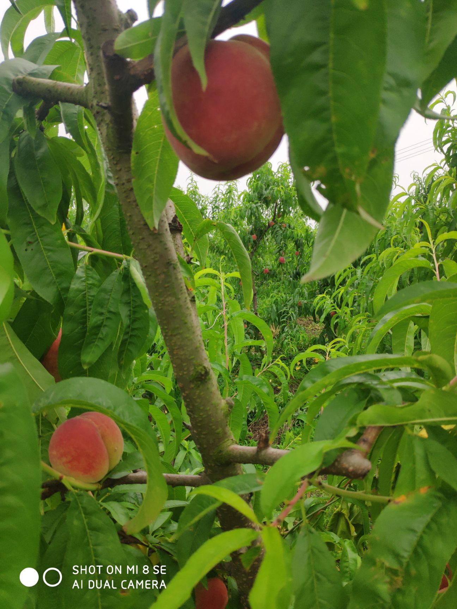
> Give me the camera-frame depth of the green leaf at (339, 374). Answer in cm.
38.2 centimetres
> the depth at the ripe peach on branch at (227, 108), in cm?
30.2 centimetres
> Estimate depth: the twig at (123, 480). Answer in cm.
51.8 centimetres
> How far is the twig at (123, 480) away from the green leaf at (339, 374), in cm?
24.1 centimetres
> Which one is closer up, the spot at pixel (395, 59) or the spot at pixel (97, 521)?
the spot at pixel (395, 59)
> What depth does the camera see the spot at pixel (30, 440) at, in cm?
32.4 centimetres
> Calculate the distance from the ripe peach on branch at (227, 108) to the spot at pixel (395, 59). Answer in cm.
8.6 centimetres
